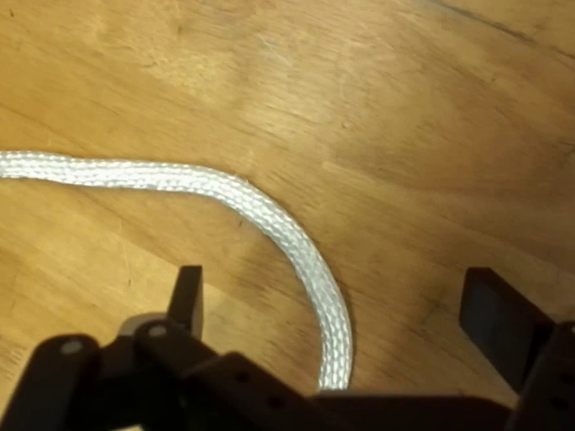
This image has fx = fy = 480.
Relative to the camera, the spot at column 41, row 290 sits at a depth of 24.0 centimetres.
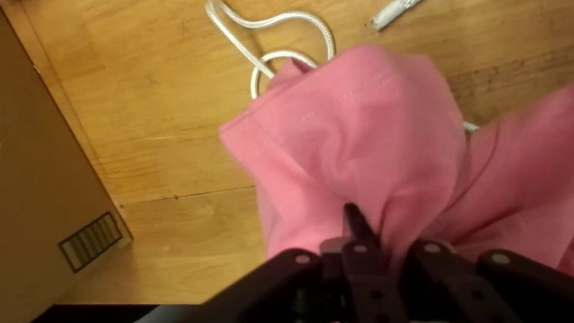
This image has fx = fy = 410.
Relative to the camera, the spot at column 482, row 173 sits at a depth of 16.5 centimetres.
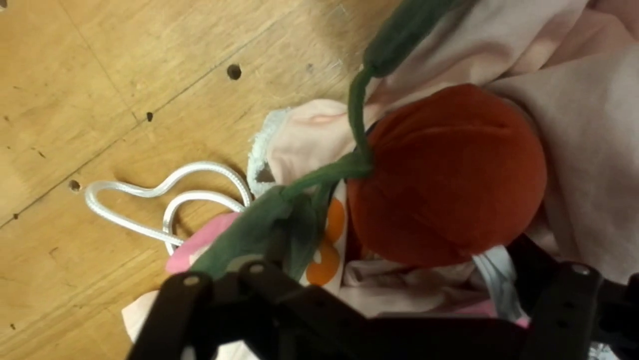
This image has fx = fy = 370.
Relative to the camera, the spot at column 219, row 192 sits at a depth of 25.5 centimetres.
